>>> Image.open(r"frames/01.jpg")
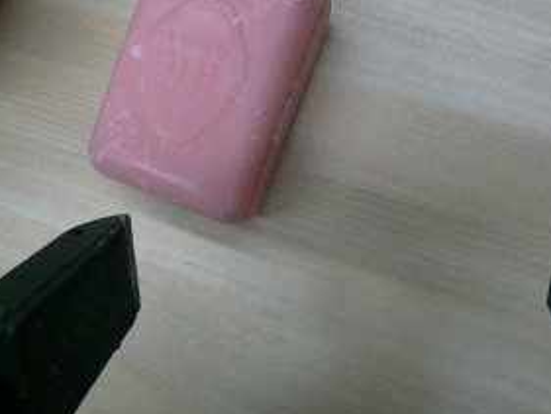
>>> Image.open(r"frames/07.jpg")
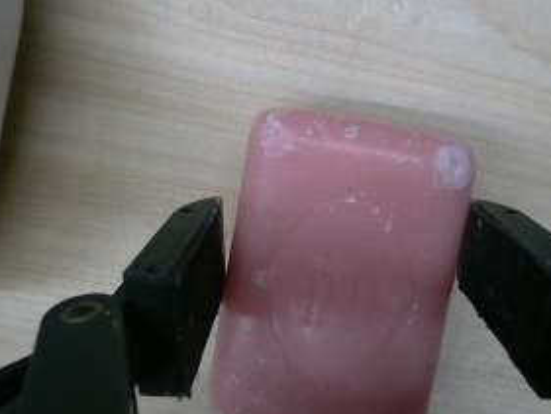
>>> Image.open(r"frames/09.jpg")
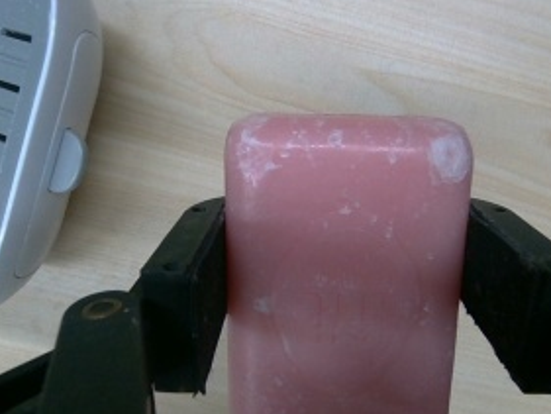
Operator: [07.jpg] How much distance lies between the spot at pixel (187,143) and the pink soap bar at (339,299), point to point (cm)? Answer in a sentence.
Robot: The distance separating the spot at pixel (187,143) and the pink soap bar at (339,299) is roughly 6.9 centimeters.
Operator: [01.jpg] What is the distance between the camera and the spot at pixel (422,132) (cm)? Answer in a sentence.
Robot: The camera is separated from the spot at pixel (422,132) by 13.7 centimeters.
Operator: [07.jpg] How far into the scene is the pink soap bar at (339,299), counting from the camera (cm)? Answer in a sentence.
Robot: Measured from the camera, the pink soap bar at (339,299) is 8.3 centimeters away.
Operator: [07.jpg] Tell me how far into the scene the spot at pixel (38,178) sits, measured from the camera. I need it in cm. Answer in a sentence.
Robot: From the lens, the spot at pixel (38,178) is about 13.4 centimeters away.
